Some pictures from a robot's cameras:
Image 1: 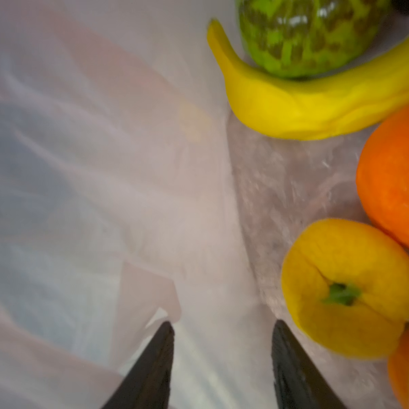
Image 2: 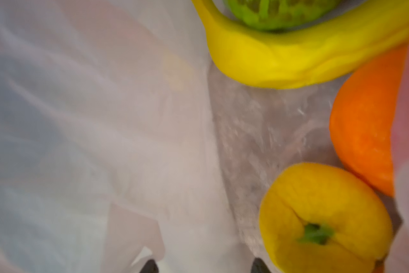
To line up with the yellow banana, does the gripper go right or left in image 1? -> right
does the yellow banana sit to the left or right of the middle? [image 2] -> right
